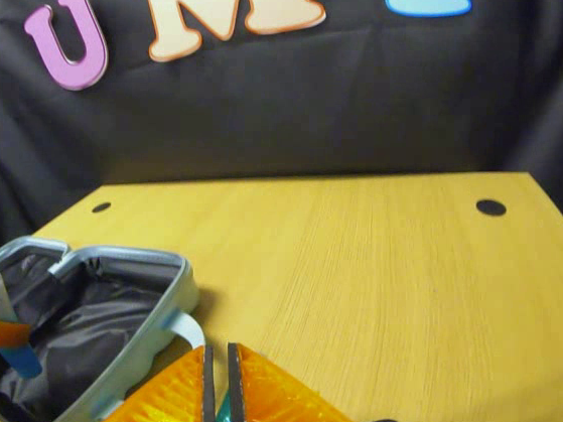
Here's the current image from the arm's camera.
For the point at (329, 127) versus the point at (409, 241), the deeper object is the point at (329, 127).
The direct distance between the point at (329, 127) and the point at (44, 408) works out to 0.70 m.
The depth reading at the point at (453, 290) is 0.34 m.
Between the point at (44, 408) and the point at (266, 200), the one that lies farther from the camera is the point at (266, 200).
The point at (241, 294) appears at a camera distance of 0.40 m.
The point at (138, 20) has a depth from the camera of 0.54 m.
